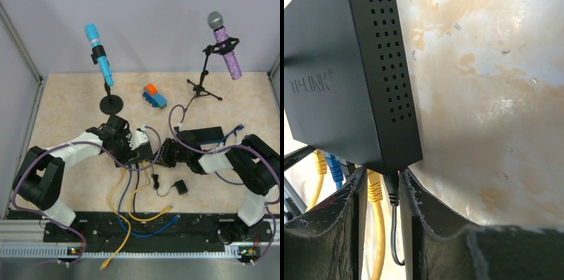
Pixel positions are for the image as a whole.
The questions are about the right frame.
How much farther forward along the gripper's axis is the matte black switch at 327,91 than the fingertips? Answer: 39 mm more.
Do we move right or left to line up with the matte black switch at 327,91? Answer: Left, that's it.
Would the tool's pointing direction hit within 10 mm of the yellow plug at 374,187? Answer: No.
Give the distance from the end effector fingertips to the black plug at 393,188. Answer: My estimate: 13 mm.
